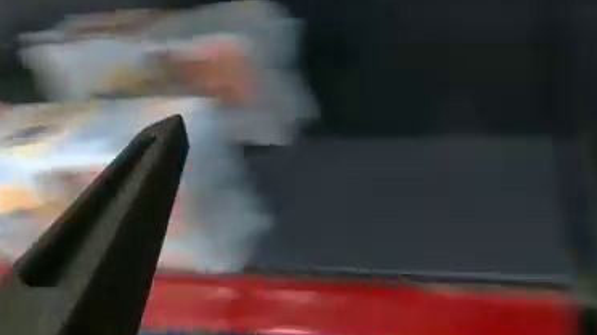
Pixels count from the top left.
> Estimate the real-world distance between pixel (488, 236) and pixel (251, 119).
20.8 centimeters
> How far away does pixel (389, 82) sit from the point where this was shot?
47.9 centimeters
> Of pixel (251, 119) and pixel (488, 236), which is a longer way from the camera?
pixel (251, 119)
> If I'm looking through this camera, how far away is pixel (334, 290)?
32.6 centimeters
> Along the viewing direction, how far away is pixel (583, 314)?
27.5 centimeters
